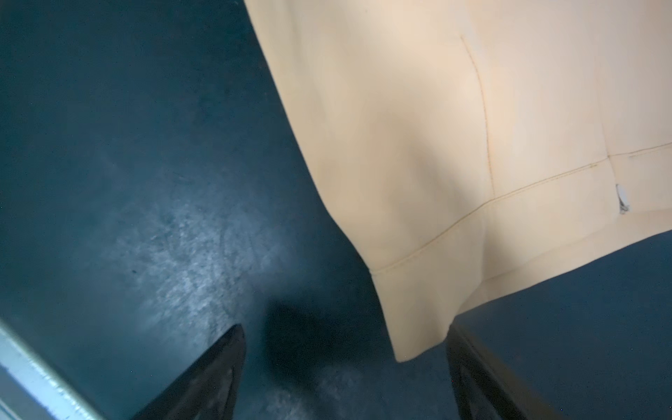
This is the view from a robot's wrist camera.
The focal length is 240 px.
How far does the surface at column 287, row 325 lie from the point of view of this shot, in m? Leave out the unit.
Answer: 0.114
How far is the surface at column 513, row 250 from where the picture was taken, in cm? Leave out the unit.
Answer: 13.3
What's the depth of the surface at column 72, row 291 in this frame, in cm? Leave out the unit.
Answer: 10.2
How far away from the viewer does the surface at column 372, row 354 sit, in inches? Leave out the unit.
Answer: 4.7
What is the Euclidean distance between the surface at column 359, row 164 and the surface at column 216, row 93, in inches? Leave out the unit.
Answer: 3.1
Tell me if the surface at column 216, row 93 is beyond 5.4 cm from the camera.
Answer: yes
